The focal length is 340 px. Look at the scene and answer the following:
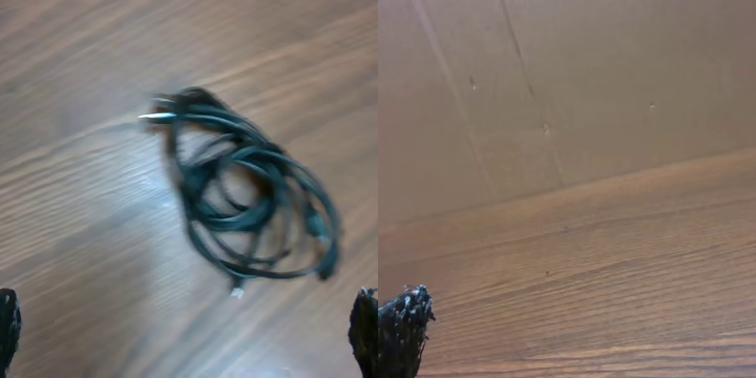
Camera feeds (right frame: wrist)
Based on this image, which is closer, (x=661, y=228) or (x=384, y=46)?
(x=661, y=228)

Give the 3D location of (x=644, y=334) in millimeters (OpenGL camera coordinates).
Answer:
(71, -132, -305)

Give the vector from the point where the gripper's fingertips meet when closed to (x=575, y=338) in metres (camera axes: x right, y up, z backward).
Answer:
(0.000, -0.109, -0.232)

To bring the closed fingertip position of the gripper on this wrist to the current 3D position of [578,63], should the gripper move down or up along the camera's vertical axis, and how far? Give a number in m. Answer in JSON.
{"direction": "up", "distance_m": 0.243}

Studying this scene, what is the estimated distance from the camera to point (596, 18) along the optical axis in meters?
0.53

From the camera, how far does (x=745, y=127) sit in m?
0.56

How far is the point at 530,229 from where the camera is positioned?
0.55 metres

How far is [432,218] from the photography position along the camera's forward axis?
0.73m

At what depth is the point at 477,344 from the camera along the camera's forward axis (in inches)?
14.39

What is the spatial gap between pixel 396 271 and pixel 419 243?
7.6 cm

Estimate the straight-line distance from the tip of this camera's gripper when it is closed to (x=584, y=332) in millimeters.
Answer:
258

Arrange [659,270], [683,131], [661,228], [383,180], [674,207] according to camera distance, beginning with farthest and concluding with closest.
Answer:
[383,180] → [683,131] → [674,207] → [661,228] → [659,270]

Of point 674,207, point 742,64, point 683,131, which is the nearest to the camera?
point 674,207

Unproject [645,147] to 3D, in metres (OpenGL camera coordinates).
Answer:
(0.142, 0.075, -0.605)

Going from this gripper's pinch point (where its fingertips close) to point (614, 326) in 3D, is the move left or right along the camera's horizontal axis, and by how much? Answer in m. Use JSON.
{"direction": "right", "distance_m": 0.037}

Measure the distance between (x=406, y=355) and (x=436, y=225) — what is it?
64.3cm

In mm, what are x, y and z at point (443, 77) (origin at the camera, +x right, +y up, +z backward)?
(-214, 194, -617)

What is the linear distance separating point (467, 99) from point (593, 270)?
0.40 metres

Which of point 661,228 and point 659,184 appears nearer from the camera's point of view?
point 661,228

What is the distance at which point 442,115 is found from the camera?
0.65m

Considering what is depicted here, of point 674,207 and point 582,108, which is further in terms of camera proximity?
point 582,108

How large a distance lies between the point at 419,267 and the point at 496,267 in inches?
6.03

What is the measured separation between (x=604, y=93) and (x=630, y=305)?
36.8cm

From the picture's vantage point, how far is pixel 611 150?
619mm

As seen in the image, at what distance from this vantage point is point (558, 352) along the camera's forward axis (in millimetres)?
321

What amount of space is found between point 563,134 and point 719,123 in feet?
0.90

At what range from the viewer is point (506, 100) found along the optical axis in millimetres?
614
